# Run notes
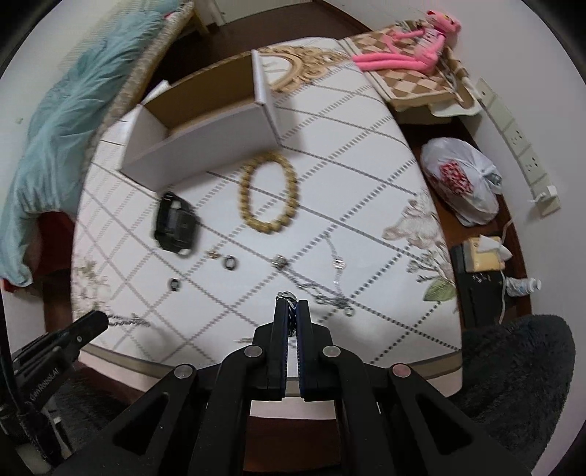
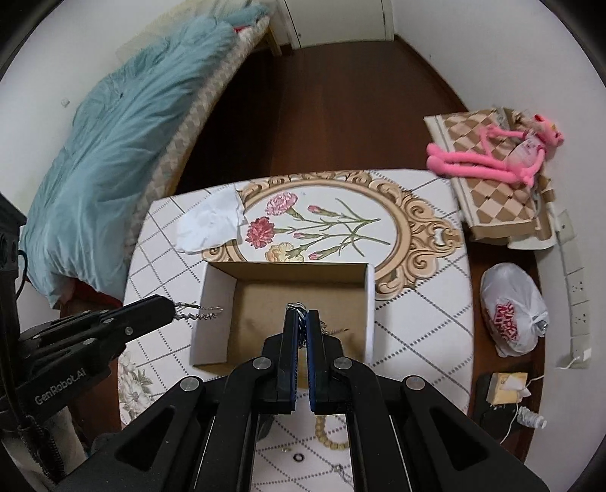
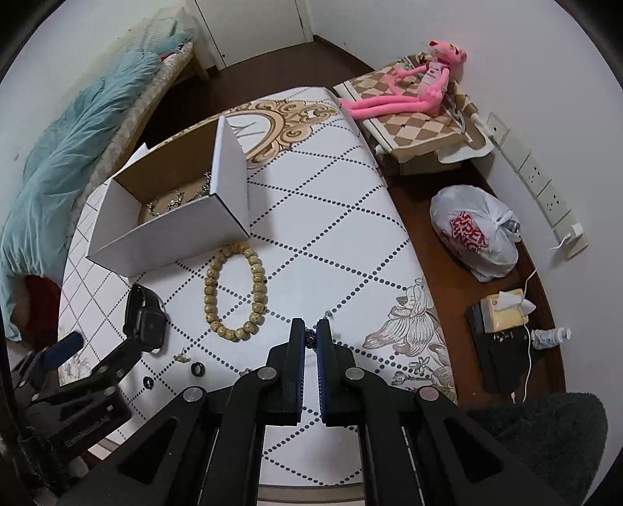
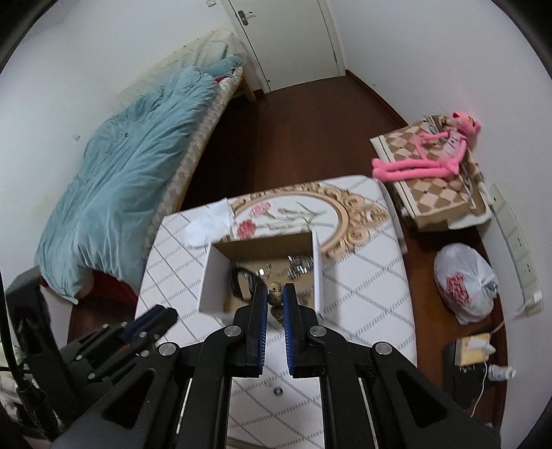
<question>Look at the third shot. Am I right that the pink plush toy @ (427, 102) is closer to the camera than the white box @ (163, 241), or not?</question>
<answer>No</answer>
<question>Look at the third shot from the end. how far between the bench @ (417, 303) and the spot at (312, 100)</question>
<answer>127.8cm</answer>
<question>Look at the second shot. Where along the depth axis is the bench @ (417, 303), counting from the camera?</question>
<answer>24.7cm</answer>
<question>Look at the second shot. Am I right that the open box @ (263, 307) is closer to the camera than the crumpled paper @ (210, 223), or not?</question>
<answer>Yes</answer>
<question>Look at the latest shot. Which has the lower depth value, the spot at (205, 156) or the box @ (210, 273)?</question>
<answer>The box @ (210, 273)</answer>
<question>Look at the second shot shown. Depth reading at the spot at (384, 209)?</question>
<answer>29.6cm</answer>
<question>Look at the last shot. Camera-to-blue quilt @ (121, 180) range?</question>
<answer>51.0cm</answer>
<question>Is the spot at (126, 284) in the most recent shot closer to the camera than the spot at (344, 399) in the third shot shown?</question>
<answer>No</answer>
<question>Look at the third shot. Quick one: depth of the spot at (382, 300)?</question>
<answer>18.0cm</answer>
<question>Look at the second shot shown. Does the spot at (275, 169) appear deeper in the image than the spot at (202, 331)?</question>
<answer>Yes</answer>
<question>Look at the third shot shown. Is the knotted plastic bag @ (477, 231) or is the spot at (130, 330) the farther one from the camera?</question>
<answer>The knotted plastic bag @ (477, 231)</answer>
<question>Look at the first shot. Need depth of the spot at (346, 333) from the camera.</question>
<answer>17.8cm</answer>
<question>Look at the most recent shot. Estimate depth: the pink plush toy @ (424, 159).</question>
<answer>63.1cm</answer>
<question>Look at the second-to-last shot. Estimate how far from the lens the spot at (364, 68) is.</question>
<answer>106.7cm</answer>
